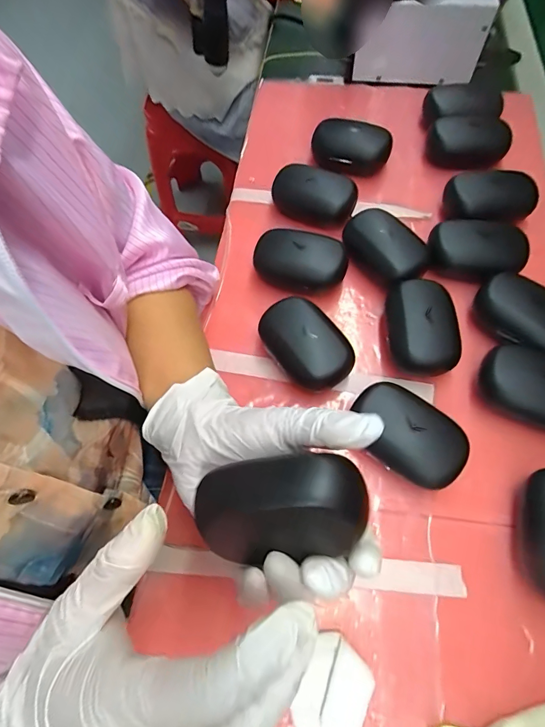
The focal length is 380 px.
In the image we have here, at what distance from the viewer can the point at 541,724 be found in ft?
0.70

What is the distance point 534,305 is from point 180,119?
1034mm

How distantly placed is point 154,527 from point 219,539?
0.04 metres

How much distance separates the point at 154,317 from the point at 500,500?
28.9cm

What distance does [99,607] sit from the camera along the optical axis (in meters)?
0.15

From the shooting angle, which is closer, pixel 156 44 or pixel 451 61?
pixel 451 61

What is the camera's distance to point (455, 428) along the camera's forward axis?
0.890 feet

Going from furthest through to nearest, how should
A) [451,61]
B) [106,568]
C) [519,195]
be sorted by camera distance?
[451,61] → [519,195] → [106,568]

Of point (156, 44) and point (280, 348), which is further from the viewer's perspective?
point (156, 44)

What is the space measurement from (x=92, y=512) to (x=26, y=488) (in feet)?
0.13

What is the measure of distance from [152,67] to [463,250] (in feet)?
3.11

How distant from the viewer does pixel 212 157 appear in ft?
3.69

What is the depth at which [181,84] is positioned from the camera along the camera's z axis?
2.999ft

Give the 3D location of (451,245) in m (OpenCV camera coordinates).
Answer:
(0.167, -0.109, 0.352)

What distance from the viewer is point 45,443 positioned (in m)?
0.19

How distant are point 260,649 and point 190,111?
1.13 meters

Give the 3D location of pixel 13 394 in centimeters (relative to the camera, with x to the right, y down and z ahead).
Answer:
(-12.0, 1.4, 17.6)

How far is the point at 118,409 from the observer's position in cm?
22.8

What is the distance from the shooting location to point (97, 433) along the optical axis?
205mm

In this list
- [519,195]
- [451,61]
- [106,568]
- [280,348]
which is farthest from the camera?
[451,61]

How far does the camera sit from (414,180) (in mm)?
431

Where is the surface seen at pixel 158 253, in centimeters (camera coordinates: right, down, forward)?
(-8.7, -8.4, 29.4)
